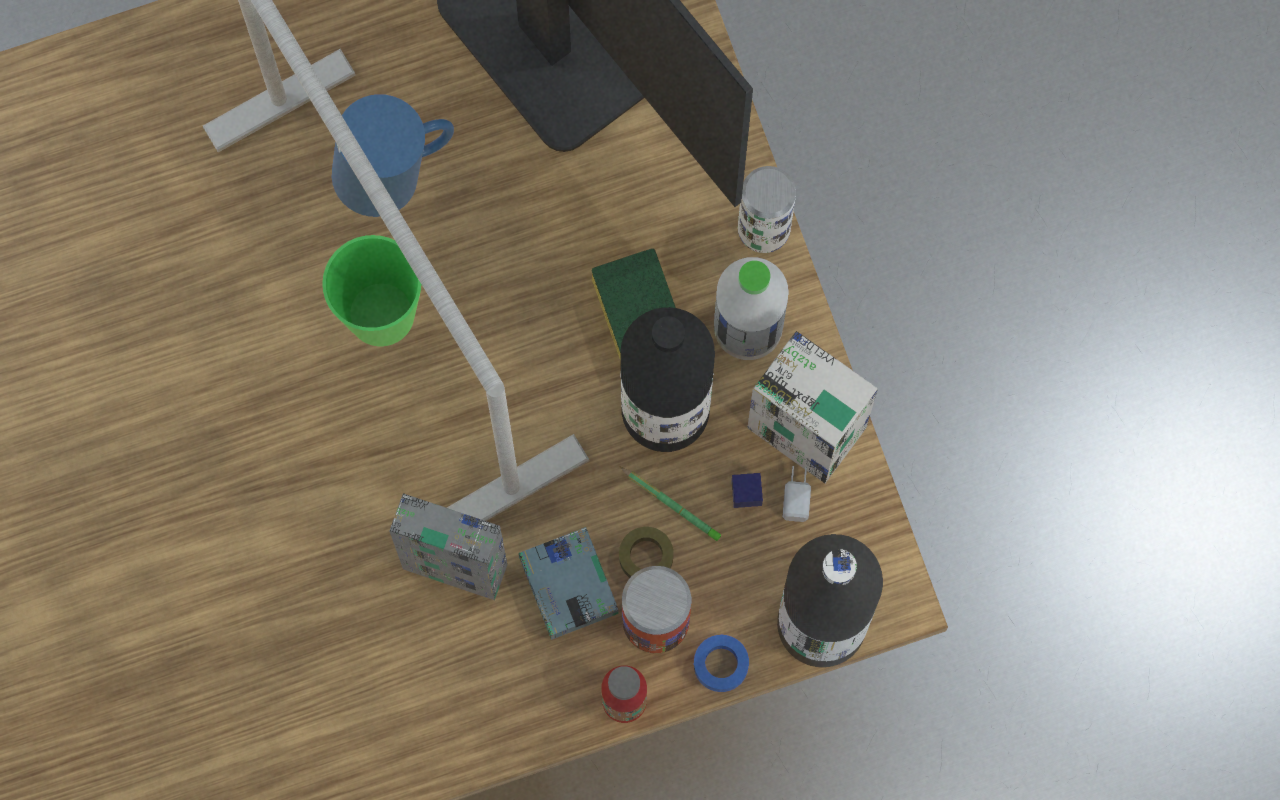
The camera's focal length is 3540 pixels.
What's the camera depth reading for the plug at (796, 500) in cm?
347cm.
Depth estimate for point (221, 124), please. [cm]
357cm.
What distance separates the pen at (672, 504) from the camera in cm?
349cm.
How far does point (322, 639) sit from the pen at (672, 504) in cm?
37cm.
